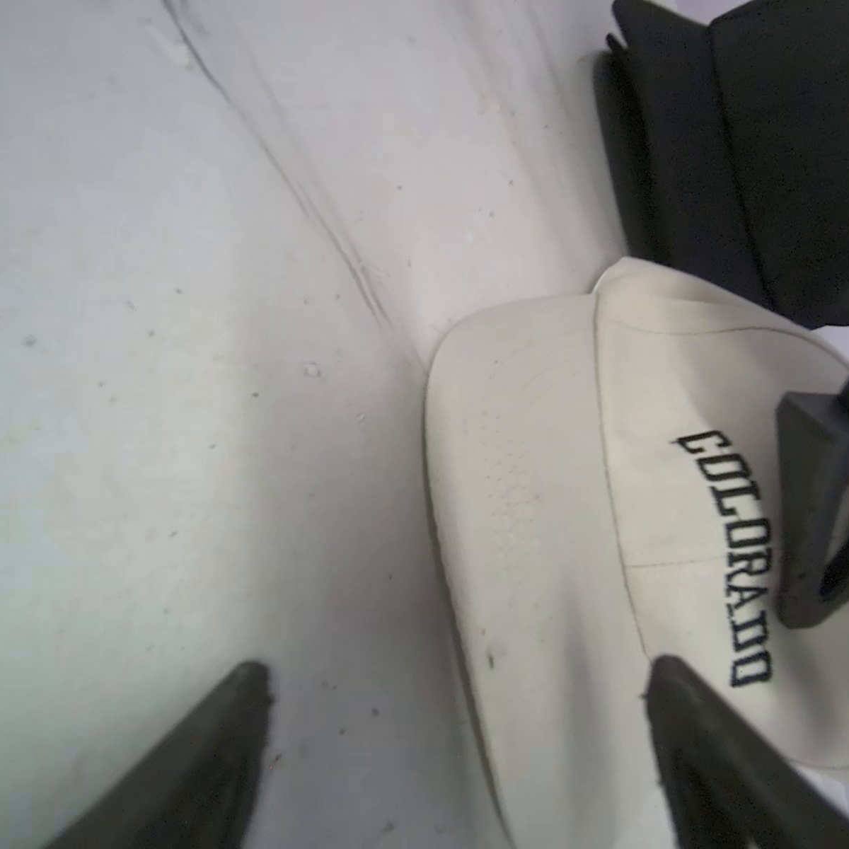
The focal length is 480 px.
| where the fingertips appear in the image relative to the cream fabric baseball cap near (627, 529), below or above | Below. |
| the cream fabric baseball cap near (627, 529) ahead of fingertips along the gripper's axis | 6.9 cm. |
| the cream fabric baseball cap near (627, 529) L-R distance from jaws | Right by 5.9 cm. |
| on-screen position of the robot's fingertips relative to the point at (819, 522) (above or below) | Below. |
